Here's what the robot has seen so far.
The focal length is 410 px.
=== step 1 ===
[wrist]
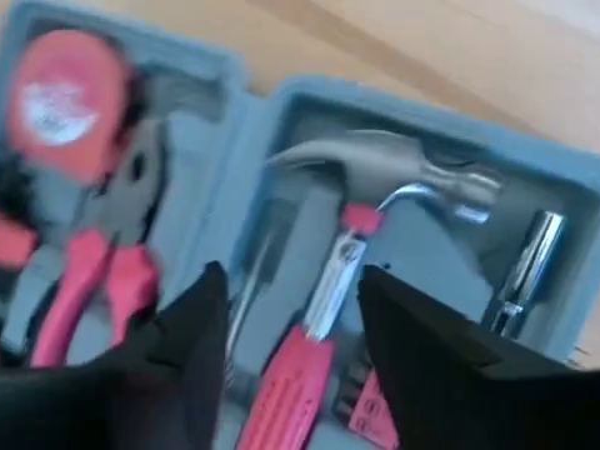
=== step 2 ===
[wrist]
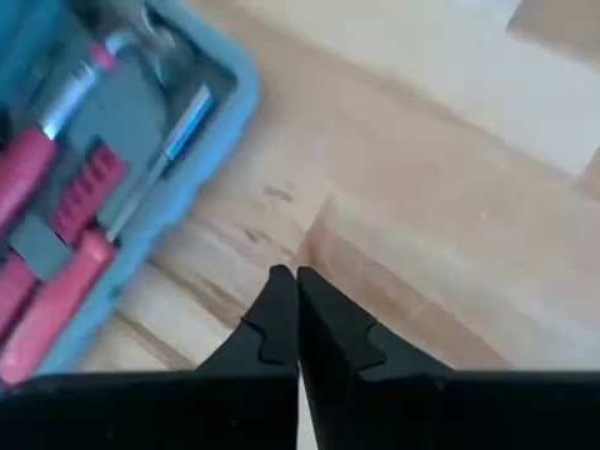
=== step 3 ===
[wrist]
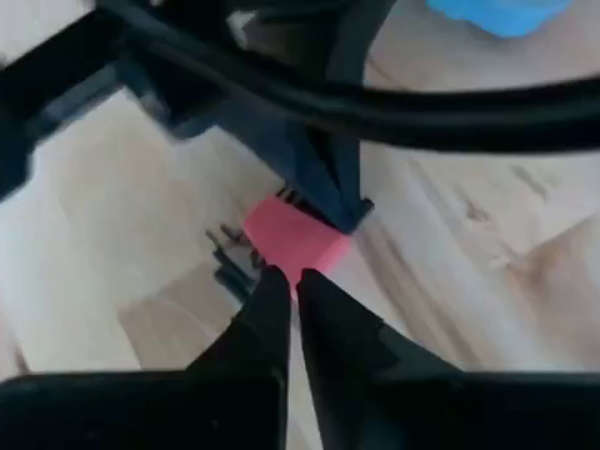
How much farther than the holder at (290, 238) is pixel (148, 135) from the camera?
2.4 cm.
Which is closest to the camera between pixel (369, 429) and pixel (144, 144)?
Pixel (369, 429).
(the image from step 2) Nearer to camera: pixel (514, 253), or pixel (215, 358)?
Pixel (215, 358).
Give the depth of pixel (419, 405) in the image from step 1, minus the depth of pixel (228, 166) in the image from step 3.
-8.0 cm.
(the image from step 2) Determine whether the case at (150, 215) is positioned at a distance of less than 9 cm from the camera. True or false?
False.
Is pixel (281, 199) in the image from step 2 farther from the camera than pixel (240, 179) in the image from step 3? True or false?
True.
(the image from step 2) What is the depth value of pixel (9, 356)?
18.1 cm.
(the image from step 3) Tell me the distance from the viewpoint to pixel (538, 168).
15.0 cm.
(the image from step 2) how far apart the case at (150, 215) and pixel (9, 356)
9.9 cm.
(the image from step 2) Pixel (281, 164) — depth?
18.4 cm.
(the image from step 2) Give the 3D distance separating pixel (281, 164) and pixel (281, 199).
1.6 cm.
